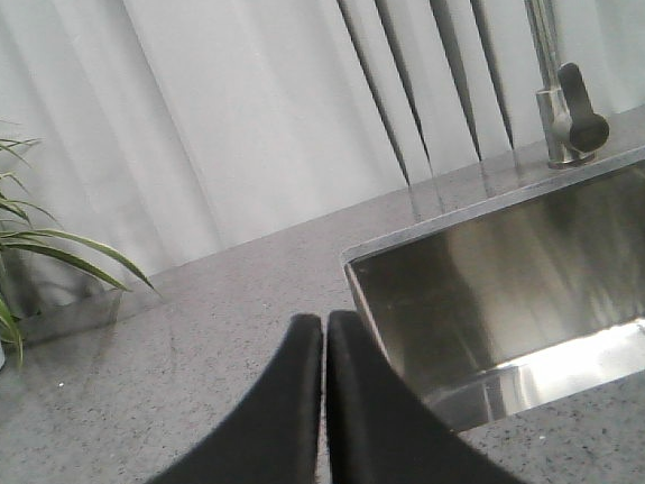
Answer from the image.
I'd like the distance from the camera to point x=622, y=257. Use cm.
Looks like 62.5 cm.
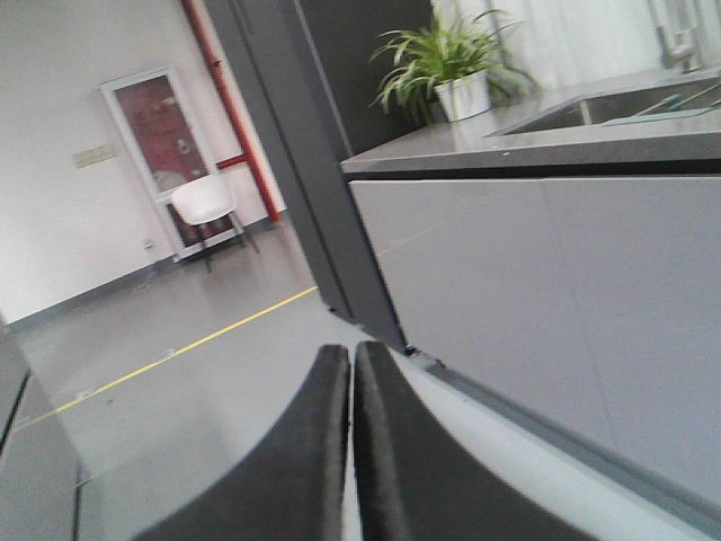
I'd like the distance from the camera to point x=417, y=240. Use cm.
Looks like 161.8 cm.
